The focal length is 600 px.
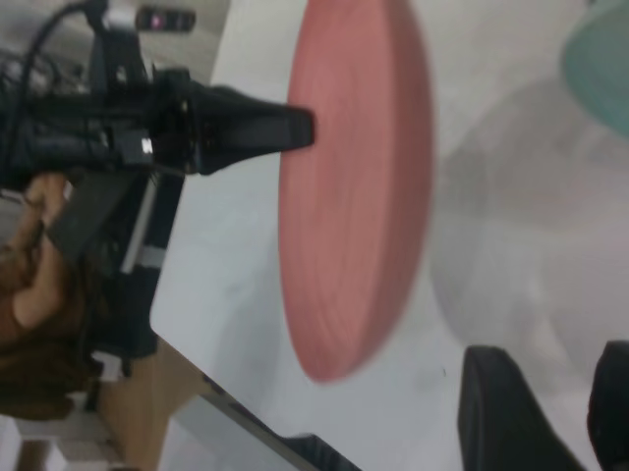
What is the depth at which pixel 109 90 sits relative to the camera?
36.5 centimetres

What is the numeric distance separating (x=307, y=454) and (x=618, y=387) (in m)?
1.211

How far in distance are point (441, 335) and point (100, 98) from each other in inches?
11.32

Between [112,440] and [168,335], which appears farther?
[112,440]

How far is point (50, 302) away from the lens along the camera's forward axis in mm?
1805

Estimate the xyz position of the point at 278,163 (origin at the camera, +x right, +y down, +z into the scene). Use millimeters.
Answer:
(-35, -90, 692)

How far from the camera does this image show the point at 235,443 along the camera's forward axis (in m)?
1.369

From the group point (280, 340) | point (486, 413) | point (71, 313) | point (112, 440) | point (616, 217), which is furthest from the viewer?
point (112, 440)

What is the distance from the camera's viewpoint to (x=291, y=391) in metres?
0.584

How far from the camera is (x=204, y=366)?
29.07 inches

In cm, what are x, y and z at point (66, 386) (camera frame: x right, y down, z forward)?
(-83.1, 50.0, 206.4)

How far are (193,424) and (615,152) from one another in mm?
1274

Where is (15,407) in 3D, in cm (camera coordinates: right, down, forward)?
(-96.8, 55.2, 198.8)

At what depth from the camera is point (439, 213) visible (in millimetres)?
475

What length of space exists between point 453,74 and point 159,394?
7.172ft

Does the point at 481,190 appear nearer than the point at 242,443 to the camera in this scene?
Yes

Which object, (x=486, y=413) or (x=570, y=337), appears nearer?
(x=486, y=413)

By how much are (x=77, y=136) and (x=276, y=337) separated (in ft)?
1.058

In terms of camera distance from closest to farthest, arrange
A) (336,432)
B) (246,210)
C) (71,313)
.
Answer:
(336,432) < (246,210) < (71,313)

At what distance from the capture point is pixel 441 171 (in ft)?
1.581

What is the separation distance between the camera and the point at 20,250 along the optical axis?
1.833m

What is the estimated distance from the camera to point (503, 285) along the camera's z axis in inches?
16.29

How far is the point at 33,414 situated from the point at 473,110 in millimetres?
2013
